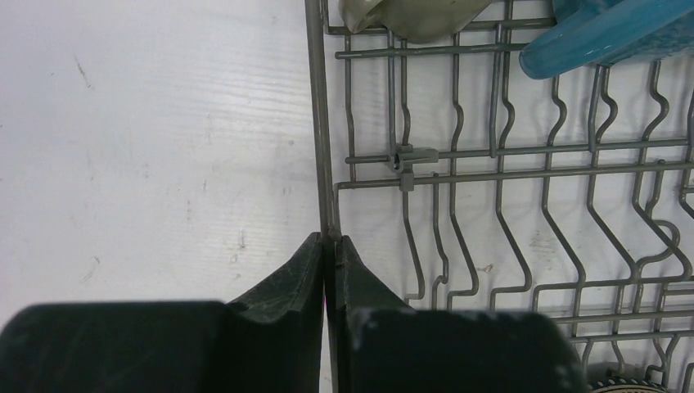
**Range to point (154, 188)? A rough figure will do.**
217 millimeters

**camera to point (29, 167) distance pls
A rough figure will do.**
213 millimeters

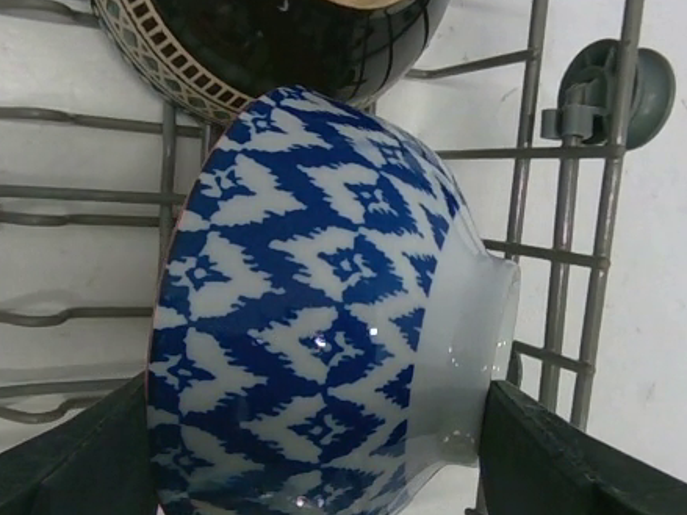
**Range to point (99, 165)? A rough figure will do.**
207 millimeters

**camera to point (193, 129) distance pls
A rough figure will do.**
217 millimeters

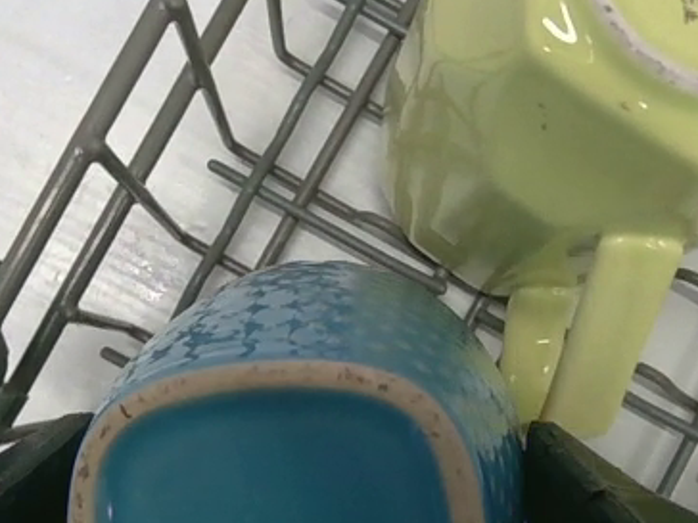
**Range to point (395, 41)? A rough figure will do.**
242 millimeters

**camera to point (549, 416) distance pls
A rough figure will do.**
166 millimeters

